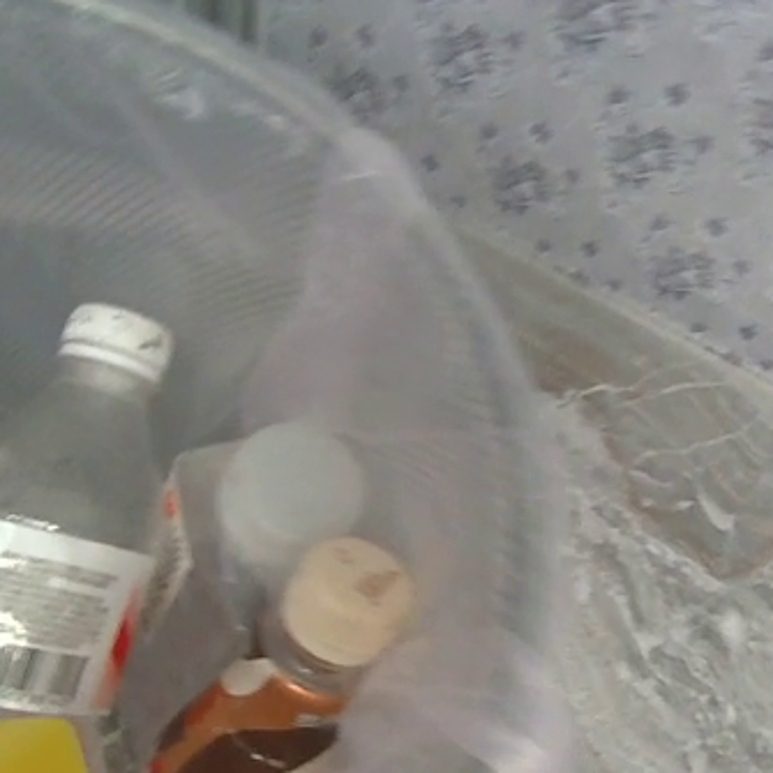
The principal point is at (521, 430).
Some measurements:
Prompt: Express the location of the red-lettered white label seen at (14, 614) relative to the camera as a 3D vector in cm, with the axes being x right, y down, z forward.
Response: (-13.9, 5.1, 24.7)

